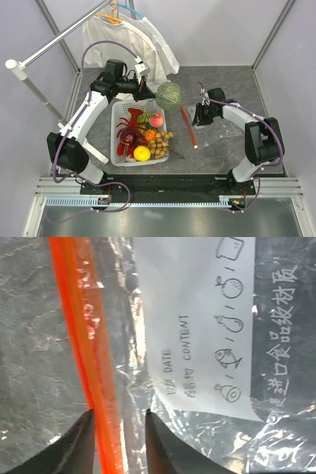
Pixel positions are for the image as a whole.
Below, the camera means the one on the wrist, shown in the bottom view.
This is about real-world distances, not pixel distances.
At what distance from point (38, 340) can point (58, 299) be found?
36 millimetres

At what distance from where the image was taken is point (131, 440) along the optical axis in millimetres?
203

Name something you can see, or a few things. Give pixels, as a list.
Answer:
- clear zip-top bag (202, 307)

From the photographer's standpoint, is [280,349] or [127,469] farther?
[127,469]

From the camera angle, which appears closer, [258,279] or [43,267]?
[258,279]

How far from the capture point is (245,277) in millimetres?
141

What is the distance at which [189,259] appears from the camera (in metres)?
0.146

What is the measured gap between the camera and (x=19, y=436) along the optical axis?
250mm

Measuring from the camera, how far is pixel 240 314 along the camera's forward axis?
14.8 cm

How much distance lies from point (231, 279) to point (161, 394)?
7.4 centimetres

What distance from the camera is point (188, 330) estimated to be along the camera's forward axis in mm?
159

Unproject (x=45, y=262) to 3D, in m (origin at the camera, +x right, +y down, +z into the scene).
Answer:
(-0.066, -0.054, 0.173)

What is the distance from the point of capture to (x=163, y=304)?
0.157m

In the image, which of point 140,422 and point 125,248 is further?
point 140,422

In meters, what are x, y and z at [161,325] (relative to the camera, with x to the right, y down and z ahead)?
(0.002, -0.016, 0.162)

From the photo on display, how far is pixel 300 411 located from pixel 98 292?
12.1cm

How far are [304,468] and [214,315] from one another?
0.097 m

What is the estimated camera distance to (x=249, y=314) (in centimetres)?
14.6
